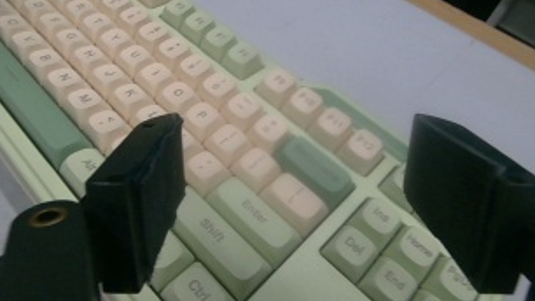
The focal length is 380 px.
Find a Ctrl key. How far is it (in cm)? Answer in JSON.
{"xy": [196, 300], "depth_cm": 13.2}
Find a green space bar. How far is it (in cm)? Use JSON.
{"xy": [58, 139], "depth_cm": 16.6}
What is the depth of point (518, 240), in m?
0.07
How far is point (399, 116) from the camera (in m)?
0.27
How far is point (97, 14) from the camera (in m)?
0.23
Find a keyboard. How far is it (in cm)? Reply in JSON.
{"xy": [74, 49], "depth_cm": 20.8}
